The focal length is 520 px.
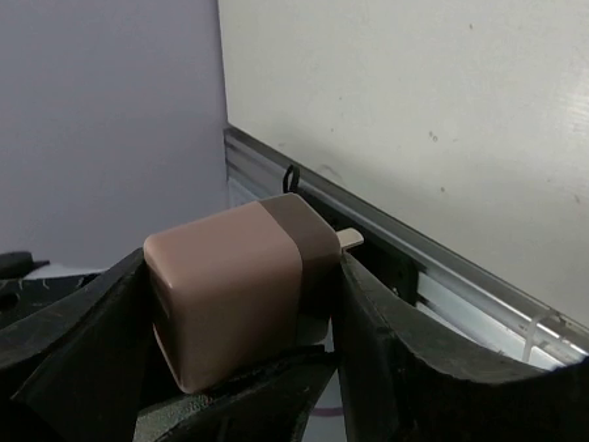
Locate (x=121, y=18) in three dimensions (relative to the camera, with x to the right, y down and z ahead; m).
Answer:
(-0.210, -0.245, 0.599)

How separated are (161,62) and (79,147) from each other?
15.1 cm

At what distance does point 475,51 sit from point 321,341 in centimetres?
25.9

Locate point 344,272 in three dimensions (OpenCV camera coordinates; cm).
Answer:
(1.2, 1.2, 12.7)

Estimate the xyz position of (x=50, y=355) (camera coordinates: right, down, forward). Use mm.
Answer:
(-37, 20, 75)

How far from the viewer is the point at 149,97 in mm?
654

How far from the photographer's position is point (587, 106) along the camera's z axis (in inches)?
11.10

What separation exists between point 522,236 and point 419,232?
10.2cm

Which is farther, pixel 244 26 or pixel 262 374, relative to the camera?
pixel 244 26

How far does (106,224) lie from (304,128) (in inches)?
12.59

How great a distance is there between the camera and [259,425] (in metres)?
0.150

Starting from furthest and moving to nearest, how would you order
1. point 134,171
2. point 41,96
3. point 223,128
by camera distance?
point 223,128
point 134,171
point 41,96

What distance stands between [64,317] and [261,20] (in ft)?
1.739

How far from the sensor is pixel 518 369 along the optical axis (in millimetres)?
68

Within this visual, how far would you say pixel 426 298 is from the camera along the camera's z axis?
443 mm

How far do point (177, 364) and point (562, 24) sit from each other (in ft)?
0.888

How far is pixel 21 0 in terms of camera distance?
0.538 meters

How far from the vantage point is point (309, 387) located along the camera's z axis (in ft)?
0.457

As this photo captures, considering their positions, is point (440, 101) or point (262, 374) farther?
point (440, 101)

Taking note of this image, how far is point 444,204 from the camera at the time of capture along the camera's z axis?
39.6 cm

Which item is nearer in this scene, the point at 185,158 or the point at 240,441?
the point at 240,441

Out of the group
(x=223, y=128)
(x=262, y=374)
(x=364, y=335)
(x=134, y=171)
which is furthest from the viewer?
(x=223, y=128)

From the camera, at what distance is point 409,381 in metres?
0.072
